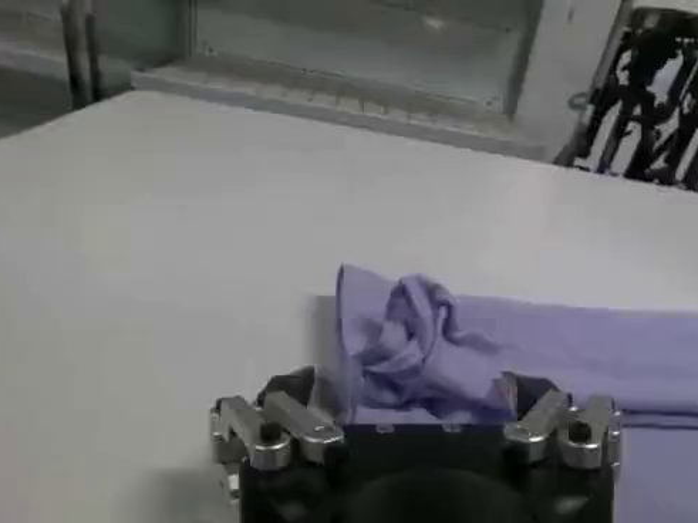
Which of the spot at (310, 209) or the spot at (330, 87) is the shorter distance from the camera?

the spot at (310, 209)

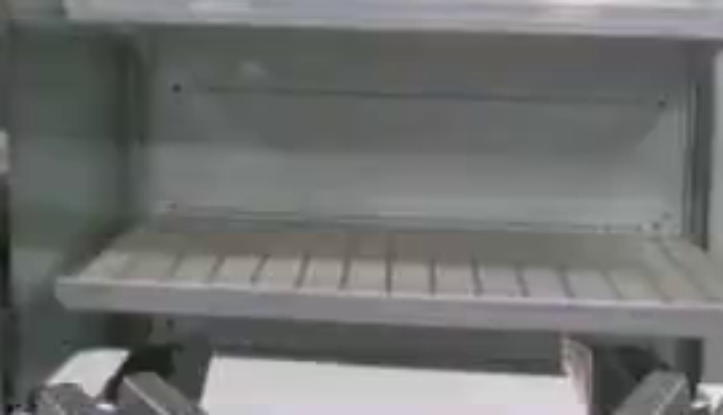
Which of the spot at (587, 325) or the spot at (577, 242) is the shorter distance from the camera?

the spot at (587, 325)

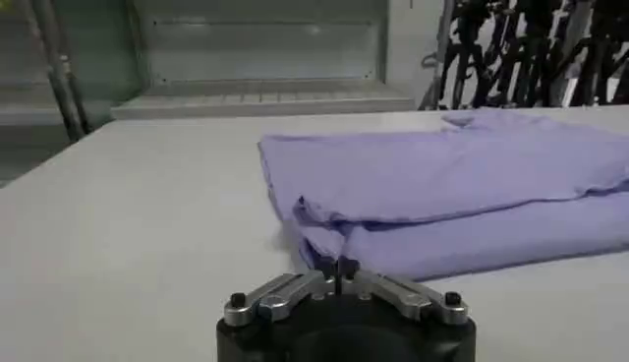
Which of the spot at (393, 96) or the spot at (445, 212) is the shorter distance from the camera?

the spot at (445, 212)

